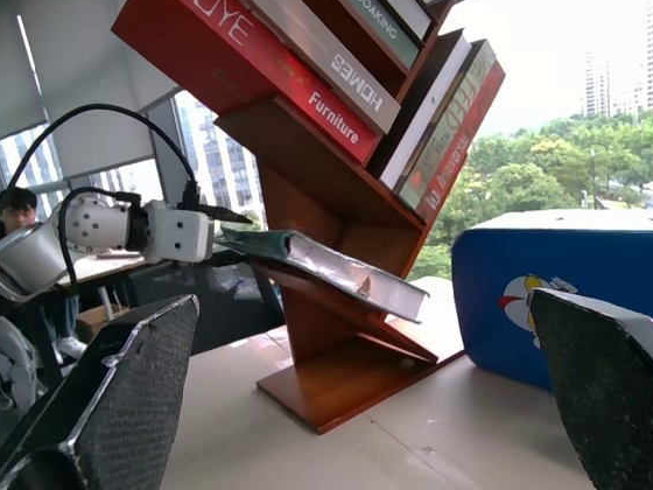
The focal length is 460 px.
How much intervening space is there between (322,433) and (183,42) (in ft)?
1.24

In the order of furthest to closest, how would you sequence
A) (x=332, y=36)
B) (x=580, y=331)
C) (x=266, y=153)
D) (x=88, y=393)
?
1. (x=266, y=153)
2. (x=332, y=36)
3. (x=580, y=331)
4. (x=88, y=393)

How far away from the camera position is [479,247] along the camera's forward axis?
46.2 centimetres

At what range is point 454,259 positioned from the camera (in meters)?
0.49

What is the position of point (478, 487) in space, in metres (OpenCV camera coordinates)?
(0.118, 0.188, 0.353)

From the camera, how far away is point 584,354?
0.08 meters

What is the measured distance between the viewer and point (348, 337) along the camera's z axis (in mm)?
651

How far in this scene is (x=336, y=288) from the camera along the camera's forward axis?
1.296 feet

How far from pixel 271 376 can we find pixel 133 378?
532 mm

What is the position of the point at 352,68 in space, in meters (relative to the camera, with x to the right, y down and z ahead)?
(0.023, -0.156, 0.411)

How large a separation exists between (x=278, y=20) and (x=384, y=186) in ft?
0.59

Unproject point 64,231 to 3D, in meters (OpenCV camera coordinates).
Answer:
(-0.243, -0.013, 0.422)

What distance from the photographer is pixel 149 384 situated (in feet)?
0.25

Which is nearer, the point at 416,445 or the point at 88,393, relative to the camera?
the point at 88,393

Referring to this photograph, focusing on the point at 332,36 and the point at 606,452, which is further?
the point at 332,36

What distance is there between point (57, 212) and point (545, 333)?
18.15 inches

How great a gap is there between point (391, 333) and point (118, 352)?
1.566 ft

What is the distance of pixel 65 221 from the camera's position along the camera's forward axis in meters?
0.42

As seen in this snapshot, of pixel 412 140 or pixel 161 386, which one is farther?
pixel 412 140

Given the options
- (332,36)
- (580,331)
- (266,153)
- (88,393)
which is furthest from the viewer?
(266,153)

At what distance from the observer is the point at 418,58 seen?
462mm

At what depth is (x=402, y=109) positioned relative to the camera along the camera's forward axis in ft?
1.57

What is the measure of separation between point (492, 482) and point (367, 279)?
18.8 cm
